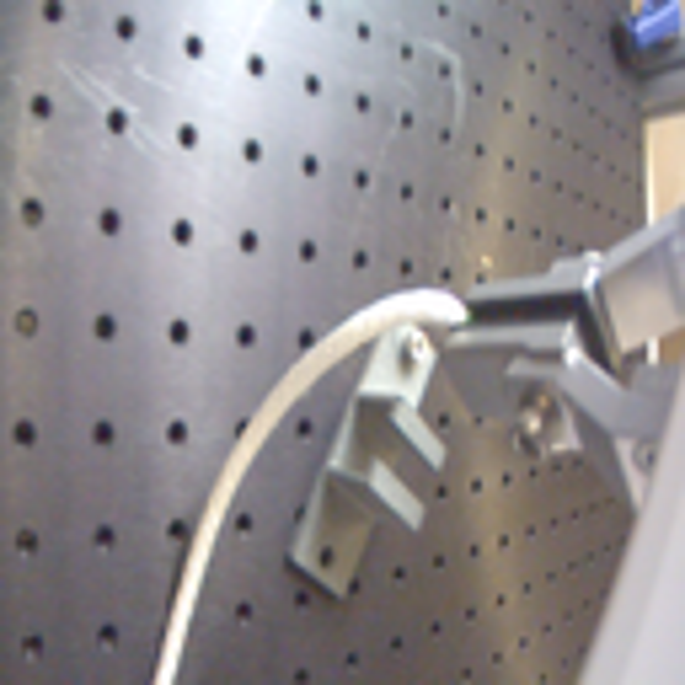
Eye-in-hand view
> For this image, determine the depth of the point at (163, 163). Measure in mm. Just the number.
173
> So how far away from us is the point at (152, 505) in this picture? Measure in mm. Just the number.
171
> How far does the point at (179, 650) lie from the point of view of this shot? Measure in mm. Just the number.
169
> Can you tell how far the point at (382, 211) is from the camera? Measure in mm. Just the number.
231
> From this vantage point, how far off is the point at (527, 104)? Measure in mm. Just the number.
297
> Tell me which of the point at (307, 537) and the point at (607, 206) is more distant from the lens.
point at (607, 206)
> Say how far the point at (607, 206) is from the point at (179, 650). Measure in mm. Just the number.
334
